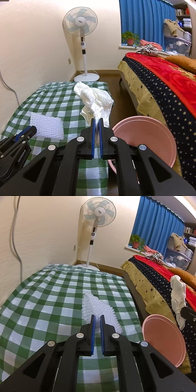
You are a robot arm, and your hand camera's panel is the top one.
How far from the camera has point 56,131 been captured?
203 millimetres

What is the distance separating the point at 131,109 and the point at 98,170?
0.803m

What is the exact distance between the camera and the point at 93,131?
0.093 metres

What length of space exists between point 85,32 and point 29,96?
104.1cm

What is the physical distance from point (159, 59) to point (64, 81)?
3.561 ft

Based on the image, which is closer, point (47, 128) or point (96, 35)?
point (47, 128)

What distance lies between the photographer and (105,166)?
0.188 m

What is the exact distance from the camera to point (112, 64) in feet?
4.928

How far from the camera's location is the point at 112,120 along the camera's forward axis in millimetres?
800

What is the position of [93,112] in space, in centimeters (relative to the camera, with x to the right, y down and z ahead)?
(-0.6, 1.9, 12.5)

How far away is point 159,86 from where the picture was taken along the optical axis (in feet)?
1.125

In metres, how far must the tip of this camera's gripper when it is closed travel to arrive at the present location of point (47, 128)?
0.140

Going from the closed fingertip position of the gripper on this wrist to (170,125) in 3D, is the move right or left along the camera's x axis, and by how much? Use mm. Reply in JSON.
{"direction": "right", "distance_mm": 268}

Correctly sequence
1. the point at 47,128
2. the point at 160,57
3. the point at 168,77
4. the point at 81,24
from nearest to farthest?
the point at 47,128, the point at 168,77, the point at 160,57, the point at 81,24

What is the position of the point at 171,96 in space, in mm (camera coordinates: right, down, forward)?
(271, -8, 265)

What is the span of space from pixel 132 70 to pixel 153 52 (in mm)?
342

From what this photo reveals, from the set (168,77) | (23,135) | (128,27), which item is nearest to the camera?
(23,135)

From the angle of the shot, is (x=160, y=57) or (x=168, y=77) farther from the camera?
(x=160, y=57)

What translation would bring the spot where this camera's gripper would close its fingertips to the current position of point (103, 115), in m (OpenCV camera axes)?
(0.009, -0.014, 0.003)

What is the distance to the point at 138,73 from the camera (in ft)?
1.905

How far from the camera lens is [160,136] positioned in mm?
280

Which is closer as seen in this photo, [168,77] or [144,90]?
[168,77]

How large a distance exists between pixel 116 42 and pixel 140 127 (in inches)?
54.57

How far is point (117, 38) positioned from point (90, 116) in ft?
4.961

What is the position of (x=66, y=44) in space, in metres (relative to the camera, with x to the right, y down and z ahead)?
(-0.423, -0.725, 1.057)

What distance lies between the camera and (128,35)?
52.66 inches

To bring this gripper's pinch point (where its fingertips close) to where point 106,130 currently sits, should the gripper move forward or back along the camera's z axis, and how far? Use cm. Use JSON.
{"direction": "back", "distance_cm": 3.3}
